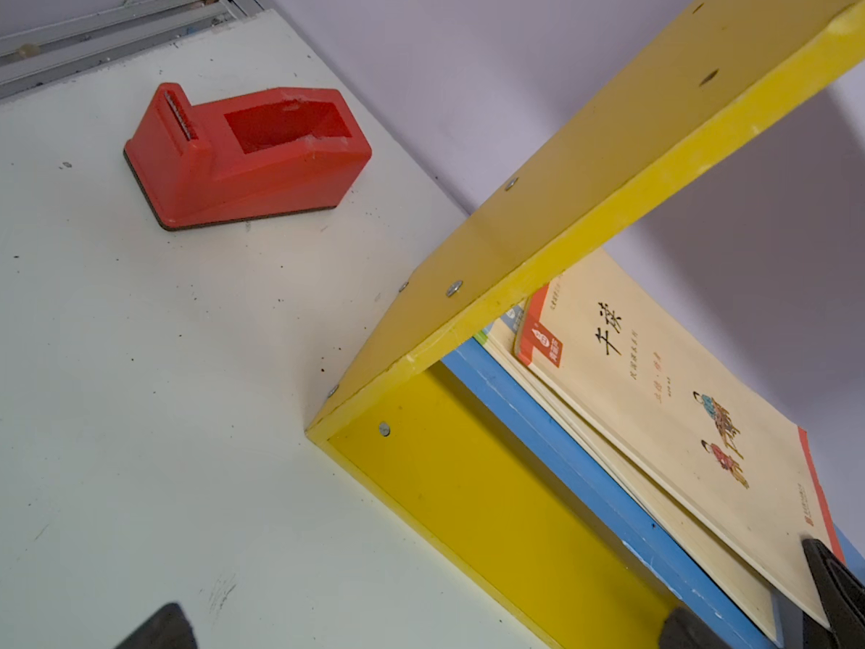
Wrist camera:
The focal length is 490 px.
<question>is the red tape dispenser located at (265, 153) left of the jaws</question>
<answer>yes</answer>
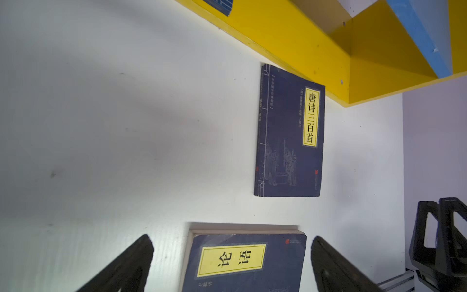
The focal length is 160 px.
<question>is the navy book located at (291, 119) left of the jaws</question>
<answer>no</answer>
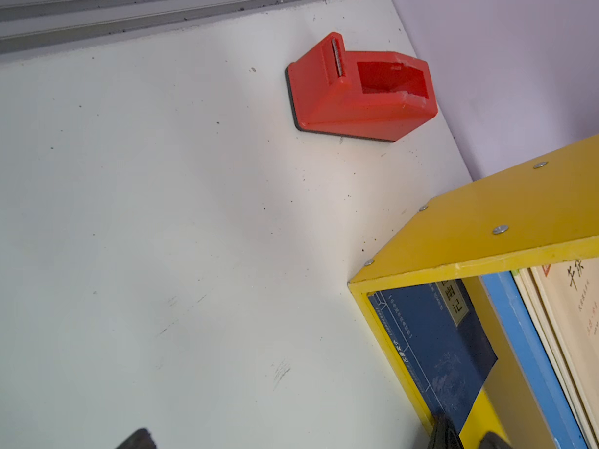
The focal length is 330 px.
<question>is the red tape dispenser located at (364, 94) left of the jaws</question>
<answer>no</answer>
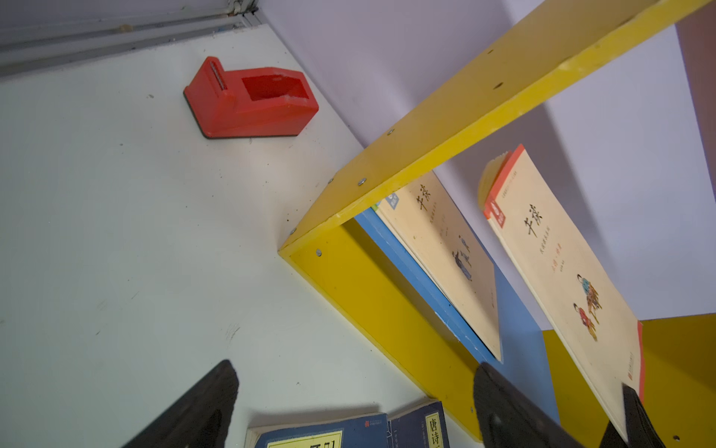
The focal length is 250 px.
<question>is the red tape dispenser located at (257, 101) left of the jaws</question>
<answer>yes</answer>
